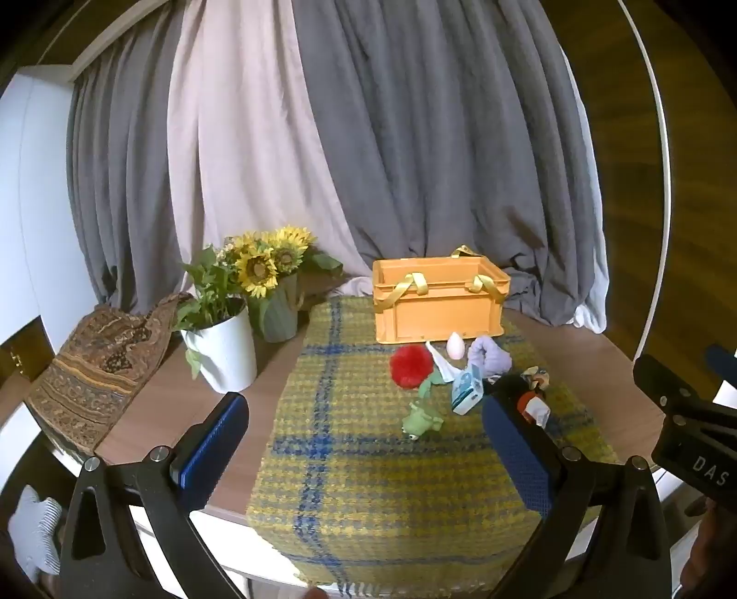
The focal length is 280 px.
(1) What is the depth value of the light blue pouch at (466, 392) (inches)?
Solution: roughly 15.3 inches
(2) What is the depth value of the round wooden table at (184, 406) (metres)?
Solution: roughly 0.463 metres
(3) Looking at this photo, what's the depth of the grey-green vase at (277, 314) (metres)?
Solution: roughly 0.635 metres
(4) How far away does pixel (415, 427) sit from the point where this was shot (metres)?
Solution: roughly 0.365 metres
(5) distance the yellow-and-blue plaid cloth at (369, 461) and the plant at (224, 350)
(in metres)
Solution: roughly 0.305 metres
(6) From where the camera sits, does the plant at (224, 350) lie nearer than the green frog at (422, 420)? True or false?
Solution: false
